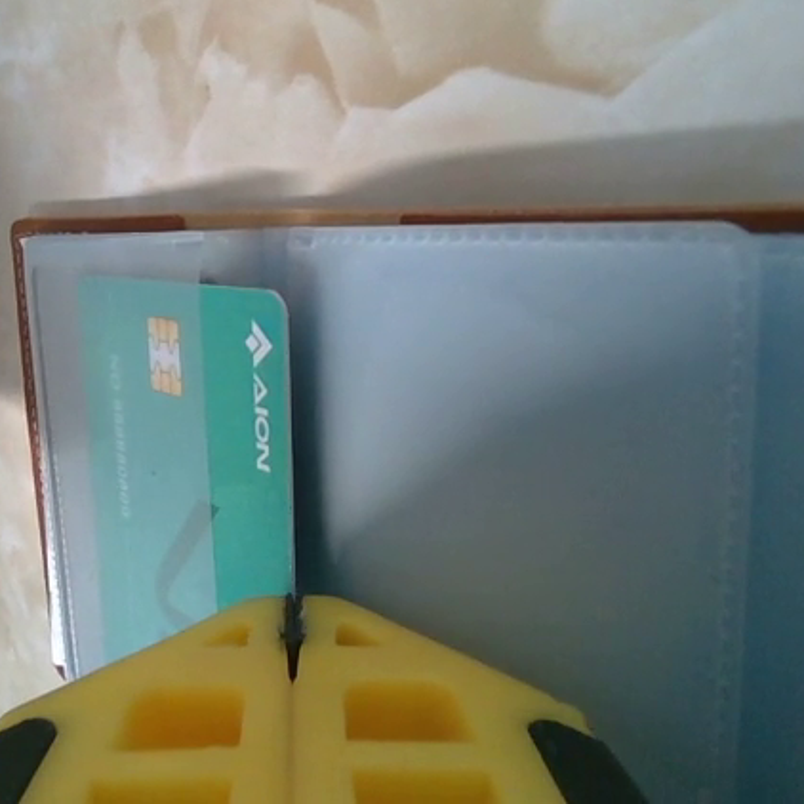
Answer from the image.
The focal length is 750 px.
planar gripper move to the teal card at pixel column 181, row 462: Left: 17mm, then up: 8mm.
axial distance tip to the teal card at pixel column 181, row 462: 28mm.
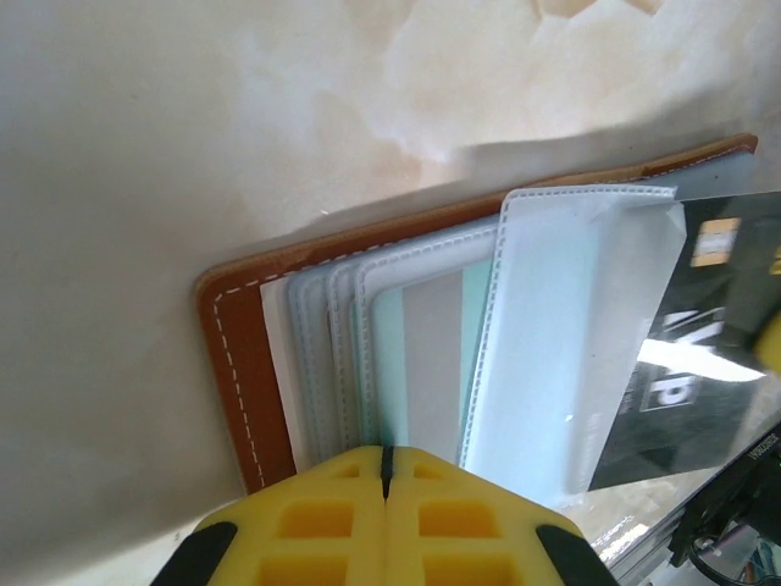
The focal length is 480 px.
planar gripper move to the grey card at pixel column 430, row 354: Right: 8mm, then up: 22mm.
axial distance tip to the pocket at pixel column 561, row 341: 24mm.
